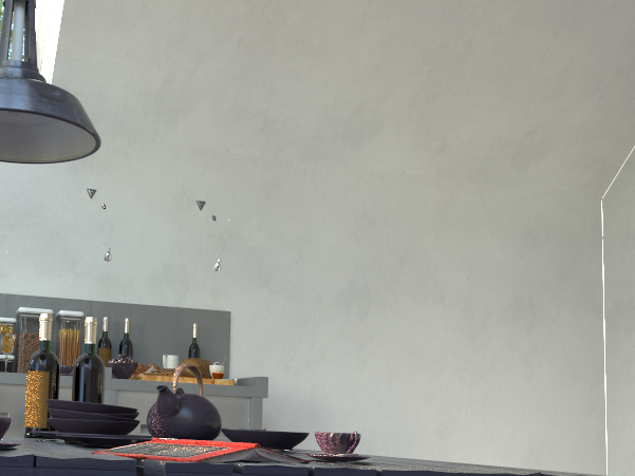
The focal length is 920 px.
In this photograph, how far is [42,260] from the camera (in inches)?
181

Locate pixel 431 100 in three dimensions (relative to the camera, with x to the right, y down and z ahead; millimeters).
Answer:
(613, -741, 5344)

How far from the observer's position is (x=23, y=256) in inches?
180

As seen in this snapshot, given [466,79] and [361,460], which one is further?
[466,79]

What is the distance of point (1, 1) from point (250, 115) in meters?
1.41

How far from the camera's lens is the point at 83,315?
4.52 meters

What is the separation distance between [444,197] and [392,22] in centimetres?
117

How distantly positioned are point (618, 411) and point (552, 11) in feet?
7.67

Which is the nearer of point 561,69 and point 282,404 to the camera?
point 282,404

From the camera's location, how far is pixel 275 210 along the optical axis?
5212 millimetres

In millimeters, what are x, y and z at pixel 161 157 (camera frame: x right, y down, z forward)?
(-833, -437, 4986)

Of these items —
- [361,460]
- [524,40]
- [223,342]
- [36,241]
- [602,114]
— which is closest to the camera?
[361,460]

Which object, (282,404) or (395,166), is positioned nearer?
(282,404)

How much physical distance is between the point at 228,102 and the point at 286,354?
1.39 m

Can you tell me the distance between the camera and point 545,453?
5.66 metres

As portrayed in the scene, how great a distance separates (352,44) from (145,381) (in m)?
2.08

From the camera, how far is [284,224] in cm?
522

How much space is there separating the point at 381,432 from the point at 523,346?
3.51ft

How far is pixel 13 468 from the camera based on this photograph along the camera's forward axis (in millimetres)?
1180

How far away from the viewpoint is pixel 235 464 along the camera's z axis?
53.2 inches

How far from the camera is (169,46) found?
15.4 feet

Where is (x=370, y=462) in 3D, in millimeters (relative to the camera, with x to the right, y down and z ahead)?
(97, 426, 1764)

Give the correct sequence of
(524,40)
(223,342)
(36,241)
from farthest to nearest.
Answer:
(524,40) > (223,342) > (36,241)
